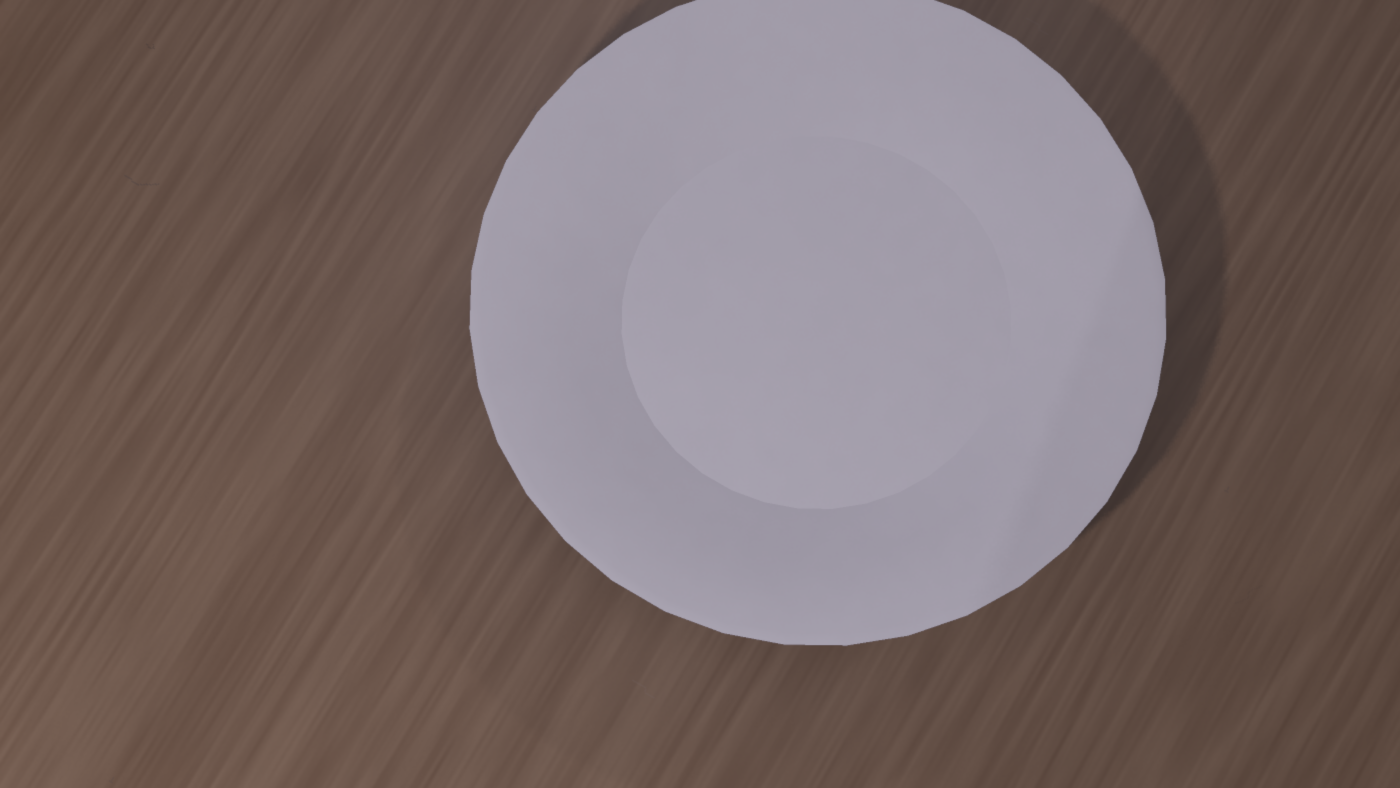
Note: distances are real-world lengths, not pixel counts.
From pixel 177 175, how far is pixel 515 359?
0.111m

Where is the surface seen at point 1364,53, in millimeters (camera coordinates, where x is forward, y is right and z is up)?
(1009, 183, 94)

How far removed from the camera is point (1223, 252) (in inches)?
39.11

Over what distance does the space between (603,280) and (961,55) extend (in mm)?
115

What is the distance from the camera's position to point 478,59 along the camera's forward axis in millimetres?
1009

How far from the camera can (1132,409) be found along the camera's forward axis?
963mm

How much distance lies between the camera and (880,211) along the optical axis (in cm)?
99.3

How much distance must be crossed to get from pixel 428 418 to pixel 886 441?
0.403ft

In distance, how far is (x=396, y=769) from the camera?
37.62 inches

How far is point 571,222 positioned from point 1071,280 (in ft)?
0.443

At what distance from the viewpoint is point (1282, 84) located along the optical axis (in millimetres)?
1006

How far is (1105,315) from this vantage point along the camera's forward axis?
97.4 centimetres

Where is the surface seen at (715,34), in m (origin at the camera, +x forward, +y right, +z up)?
(0.994, 0.004, 0.098)

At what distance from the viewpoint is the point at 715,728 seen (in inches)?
37.73

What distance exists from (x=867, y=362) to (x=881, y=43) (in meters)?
0.088

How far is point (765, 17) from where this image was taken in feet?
3.264

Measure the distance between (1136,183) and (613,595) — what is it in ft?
0.584

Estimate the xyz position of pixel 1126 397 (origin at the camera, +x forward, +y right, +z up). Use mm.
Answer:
(965, 113, -1)
